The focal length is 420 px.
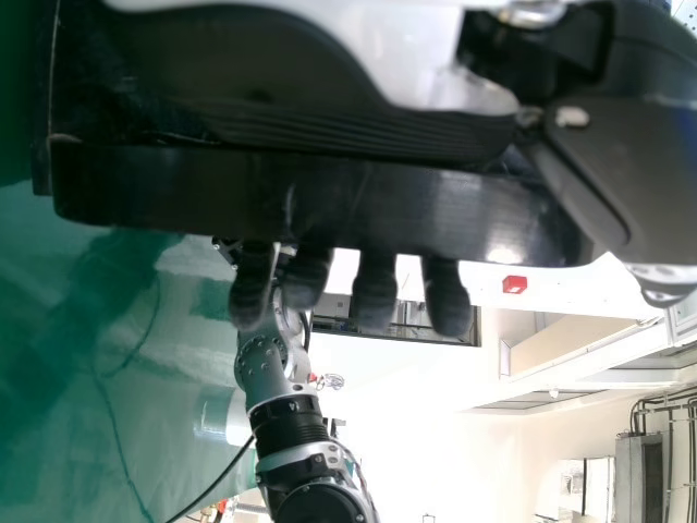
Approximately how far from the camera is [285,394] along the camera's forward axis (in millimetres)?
250

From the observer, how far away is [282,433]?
0.794 feet

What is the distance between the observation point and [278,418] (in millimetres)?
245

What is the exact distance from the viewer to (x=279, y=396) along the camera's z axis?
0.816ft

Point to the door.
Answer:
(317, 201)

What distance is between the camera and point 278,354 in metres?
0.266
